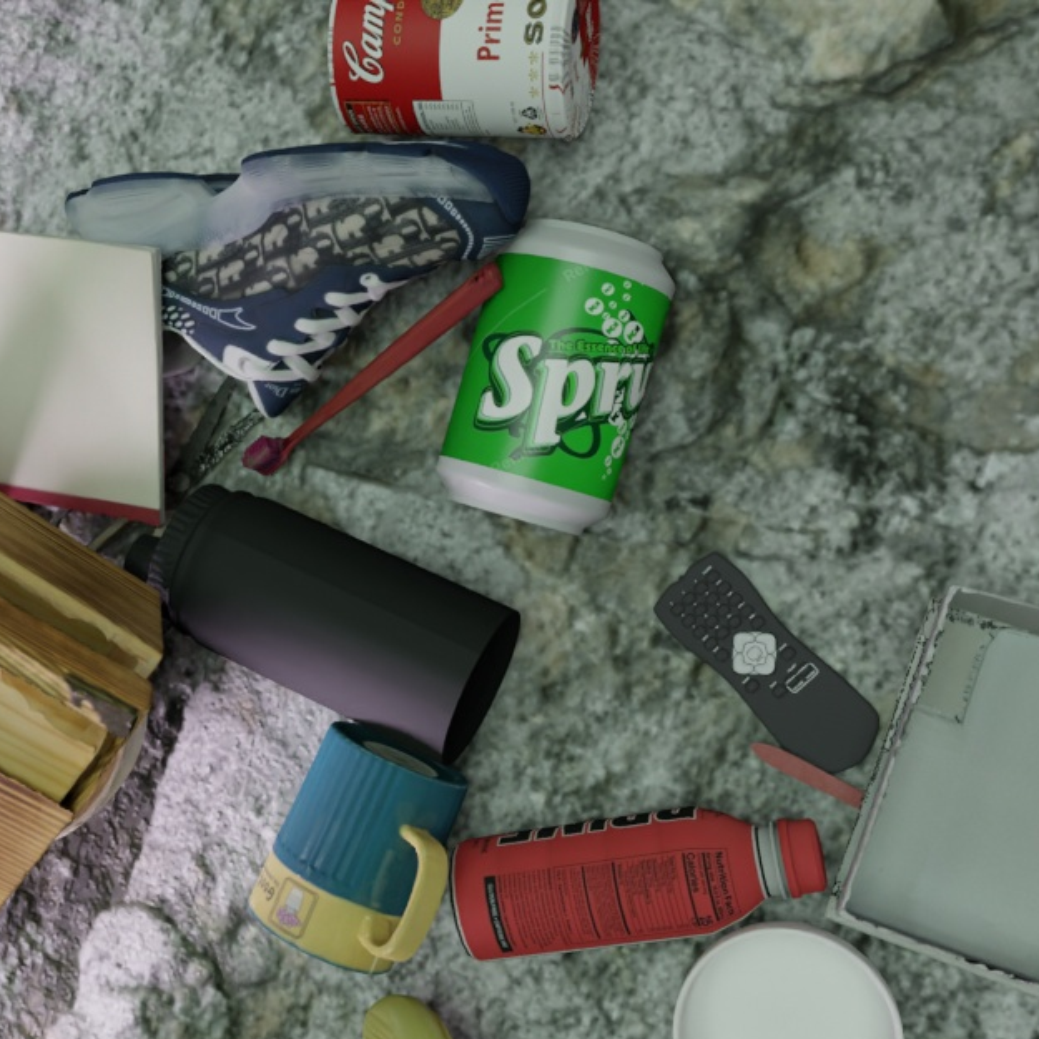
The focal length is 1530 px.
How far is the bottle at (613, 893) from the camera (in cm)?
74.7
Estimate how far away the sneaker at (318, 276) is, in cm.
78.1
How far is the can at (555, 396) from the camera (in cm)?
74.7
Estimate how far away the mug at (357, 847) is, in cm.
77.2
